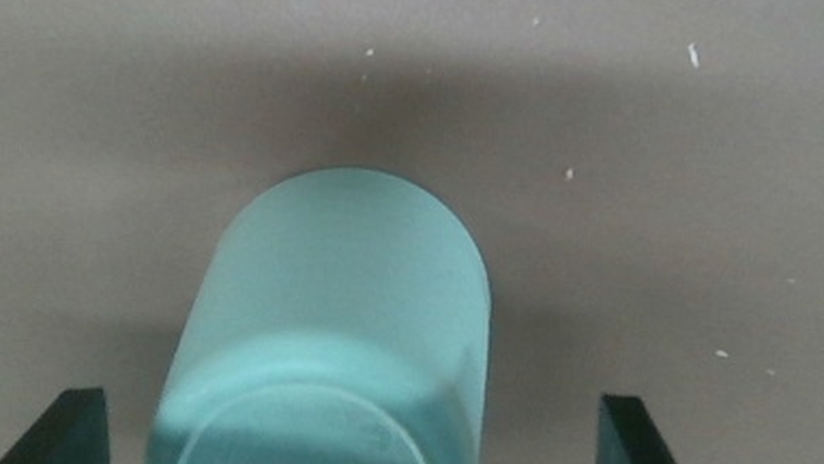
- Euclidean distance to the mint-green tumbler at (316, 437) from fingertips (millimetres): 34
